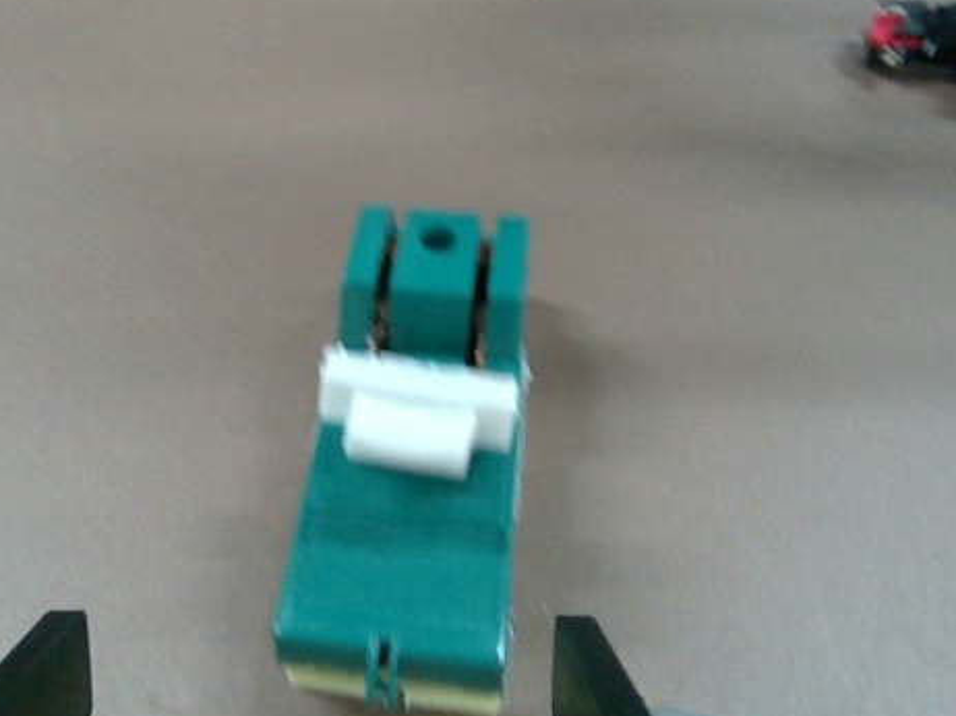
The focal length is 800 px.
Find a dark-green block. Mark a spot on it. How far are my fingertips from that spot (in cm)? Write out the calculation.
Where the fingertips would meet: pixel (320, 661), depth ≈ 16.4 cm
Dark-green block: pixel (435, 267), depth ≈ 18.0 cm
Forward = object depth - fingertip depth = 18.0 - 16.4 = 1.6 cm
Right of the fingertips ≈ 2.5 cm
Down from the fingertips ≈ -8.3 cm
Total distance = sqrt(forward^2 + right^2 + down^2) = sqrt(1.6^2 + 2.5^2 + (-8.3)^2) = 8.8 cm
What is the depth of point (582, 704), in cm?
12.8
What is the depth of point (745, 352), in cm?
22.0
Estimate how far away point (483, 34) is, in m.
0.337
